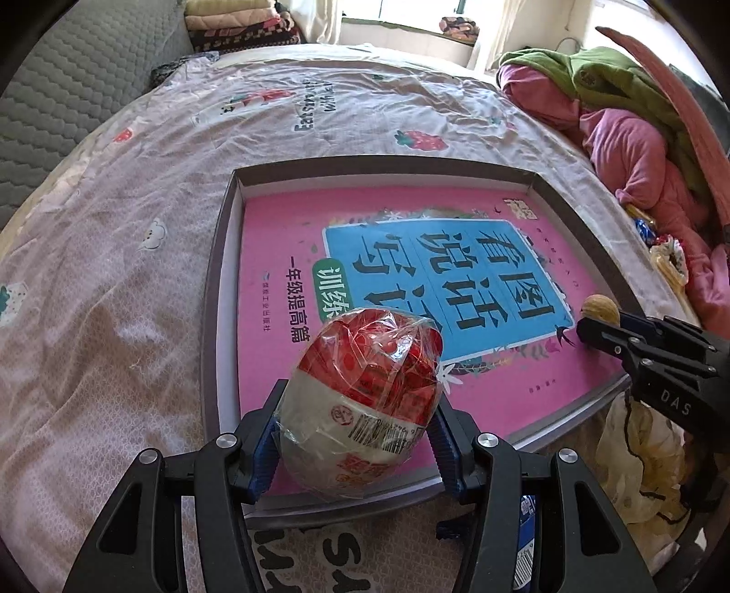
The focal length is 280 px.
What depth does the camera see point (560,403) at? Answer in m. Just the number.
0.135
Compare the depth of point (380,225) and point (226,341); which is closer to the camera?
point (226,341)
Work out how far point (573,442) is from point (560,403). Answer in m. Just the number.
0.029
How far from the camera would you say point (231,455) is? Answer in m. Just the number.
0.067
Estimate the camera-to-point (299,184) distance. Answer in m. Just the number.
0.209
